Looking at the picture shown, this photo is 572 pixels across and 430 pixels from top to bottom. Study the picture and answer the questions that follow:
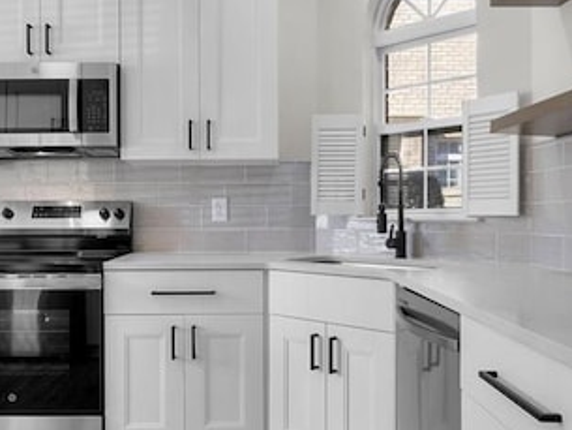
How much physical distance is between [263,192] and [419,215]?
847 millimetres

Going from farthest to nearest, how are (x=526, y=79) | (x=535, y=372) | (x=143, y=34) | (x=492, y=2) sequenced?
(x=143, y=34), (x=526, y=79), (x=492, y=2), (x=535, y=372)

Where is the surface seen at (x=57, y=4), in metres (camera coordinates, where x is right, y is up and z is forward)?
(-1.09, 1.00, 3.03)

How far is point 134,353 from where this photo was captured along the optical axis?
276 cm

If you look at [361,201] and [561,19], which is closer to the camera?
[561,19]

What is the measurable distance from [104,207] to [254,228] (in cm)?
79

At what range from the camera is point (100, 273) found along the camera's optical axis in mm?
2758

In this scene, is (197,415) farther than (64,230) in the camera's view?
No

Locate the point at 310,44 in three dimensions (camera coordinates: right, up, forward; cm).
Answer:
(13, 92, 345)

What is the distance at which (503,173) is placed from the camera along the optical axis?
2.54 meters

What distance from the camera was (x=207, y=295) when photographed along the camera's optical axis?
2789 millimetres

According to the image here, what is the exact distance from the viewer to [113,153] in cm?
314

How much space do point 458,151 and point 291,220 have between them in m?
0.93

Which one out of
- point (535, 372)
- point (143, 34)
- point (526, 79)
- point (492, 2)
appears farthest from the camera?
point (143, 34)

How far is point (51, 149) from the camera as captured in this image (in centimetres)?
310

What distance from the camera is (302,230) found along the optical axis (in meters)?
3.42

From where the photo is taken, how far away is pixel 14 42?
9.90 ft

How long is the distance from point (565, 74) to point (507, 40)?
0.46 meters

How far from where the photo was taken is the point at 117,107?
9.82 feet

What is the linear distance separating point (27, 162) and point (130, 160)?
2.13ft

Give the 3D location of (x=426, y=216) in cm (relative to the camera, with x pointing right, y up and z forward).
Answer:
(65, -1, 301)

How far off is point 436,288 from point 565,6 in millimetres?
1149

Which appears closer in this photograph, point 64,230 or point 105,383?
point 105,383
